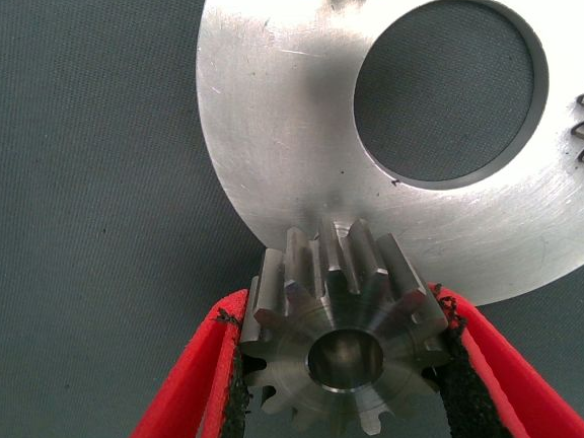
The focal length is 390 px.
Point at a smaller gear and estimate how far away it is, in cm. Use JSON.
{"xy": [340, 354], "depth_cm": 8.1}
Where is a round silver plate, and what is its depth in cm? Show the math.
Position in the image: (278, 139)
Edges: (203, 130), (581, 130)
Span in the image = 581 - 203 = 378 px
True span ≈ 10.3 cm
Depth = focal length * true span / span in the image = 390 * 10.3 / 378 = 10.6 cm
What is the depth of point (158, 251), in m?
0.135
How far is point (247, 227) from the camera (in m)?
0.129
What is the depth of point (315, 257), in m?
0.087
